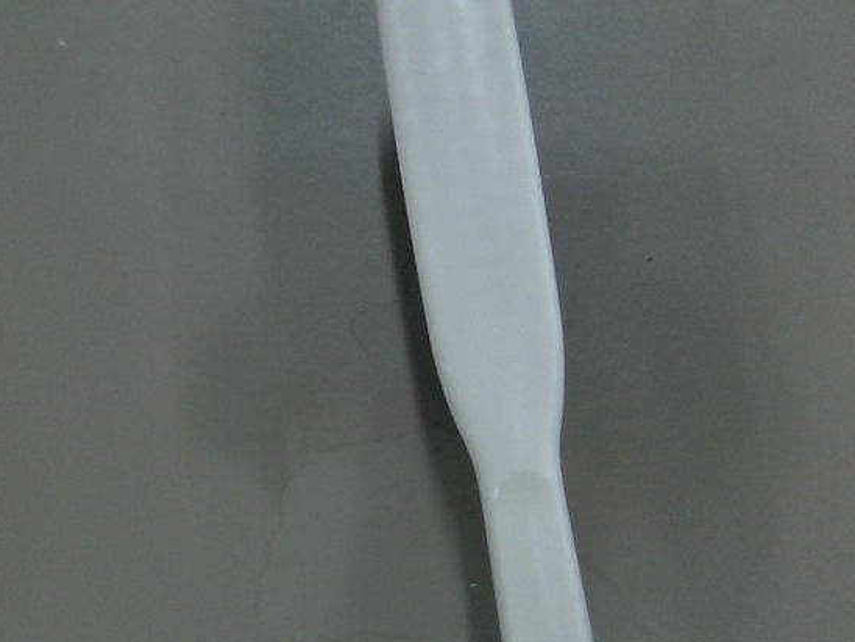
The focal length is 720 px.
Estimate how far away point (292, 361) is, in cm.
26.7
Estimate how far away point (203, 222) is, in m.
0.27
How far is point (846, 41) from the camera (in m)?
0.25
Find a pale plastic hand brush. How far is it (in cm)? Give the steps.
Location: (450, 50)
Edges: (444, 382), (563, 363)
Size in the image = sqrt((563 - 444)**2 + (382 - 363)**2) = 121 px
Actual size ~ 3.6 cm
Depth = focal length * actual size / size in the image = 720 * 3.6 / 121 = 21.4 cm
